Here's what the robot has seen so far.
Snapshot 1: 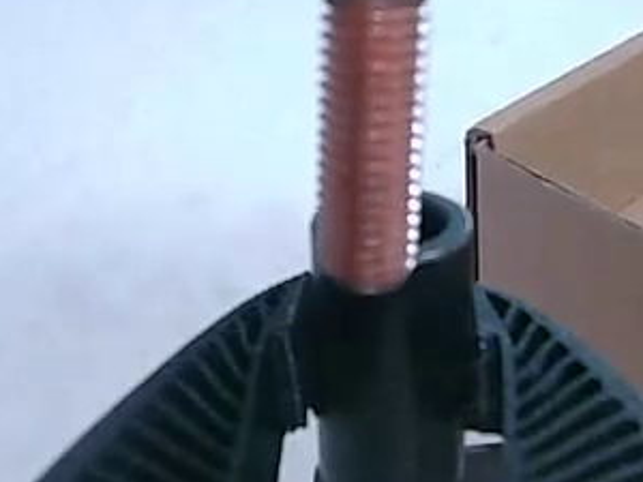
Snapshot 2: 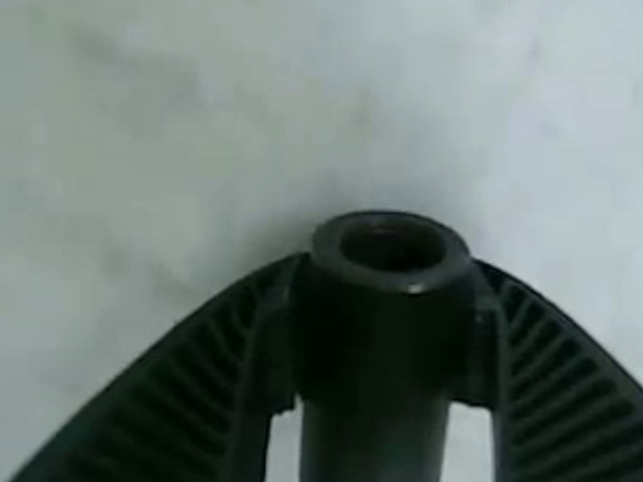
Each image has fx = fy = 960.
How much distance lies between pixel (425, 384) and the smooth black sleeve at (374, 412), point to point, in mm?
7 mm
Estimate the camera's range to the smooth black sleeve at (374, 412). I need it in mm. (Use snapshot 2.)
121 mm
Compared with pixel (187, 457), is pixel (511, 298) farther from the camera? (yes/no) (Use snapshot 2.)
yes
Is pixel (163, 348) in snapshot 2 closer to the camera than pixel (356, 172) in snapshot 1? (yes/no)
no
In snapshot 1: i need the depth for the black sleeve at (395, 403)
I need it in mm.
109 mm
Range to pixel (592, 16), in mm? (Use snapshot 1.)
354 mm
